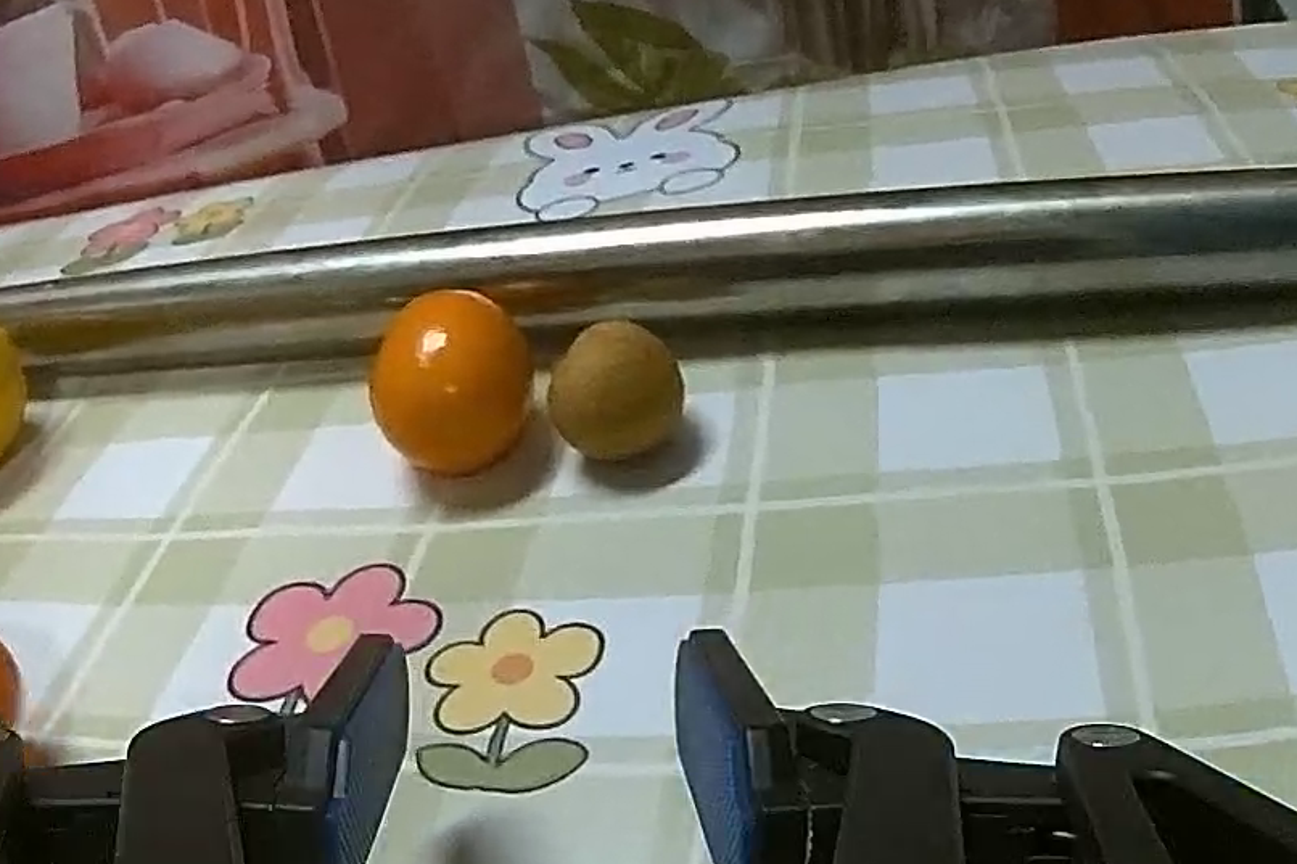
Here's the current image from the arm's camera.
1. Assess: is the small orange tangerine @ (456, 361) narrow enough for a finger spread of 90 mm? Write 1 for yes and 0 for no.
1
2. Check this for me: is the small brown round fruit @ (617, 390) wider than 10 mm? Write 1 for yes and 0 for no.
1
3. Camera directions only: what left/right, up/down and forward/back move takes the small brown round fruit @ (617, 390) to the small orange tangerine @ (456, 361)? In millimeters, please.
left by 32; up by 6; forward by 10
